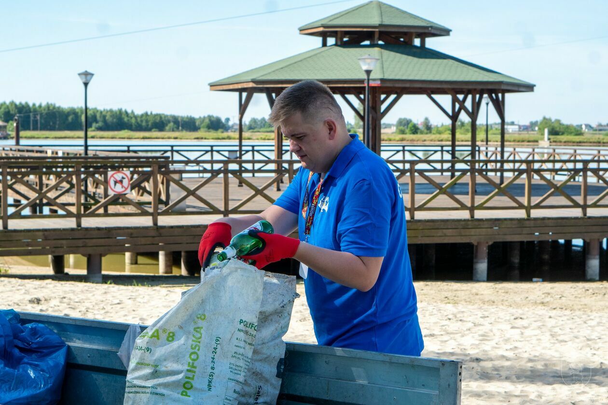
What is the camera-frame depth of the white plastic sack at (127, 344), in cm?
291.0
